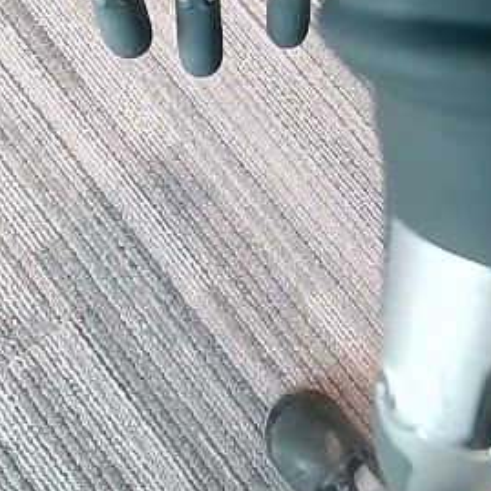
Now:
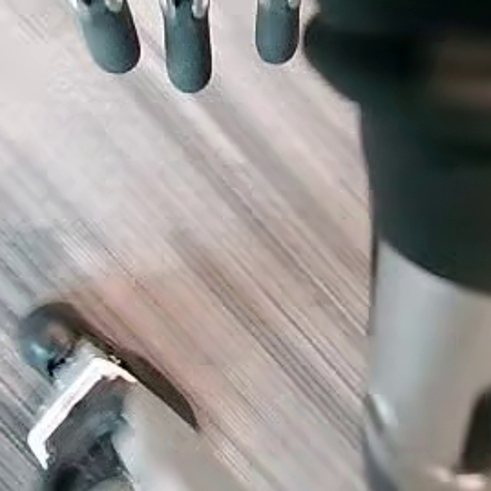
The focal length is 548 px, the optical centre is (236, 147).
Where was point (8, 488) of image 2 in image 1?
out of view
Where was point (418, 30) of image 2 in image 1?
on the gripper
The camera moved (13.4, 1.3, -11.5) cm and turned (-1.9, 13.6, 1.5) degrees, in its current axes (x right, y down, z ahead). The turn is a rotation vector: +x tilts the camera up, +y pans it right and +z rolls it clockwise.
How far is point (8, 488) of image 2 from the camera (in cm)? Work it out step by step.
Same point in image 1: out of view, so can't triangulate
Depth by eye ≈ 46.5 cm
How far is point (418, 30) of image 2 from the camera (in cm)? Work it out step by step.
Same point in image 1: it moves with the camera, so can't triangulate
Depth by eye ≈ 5.7 cm
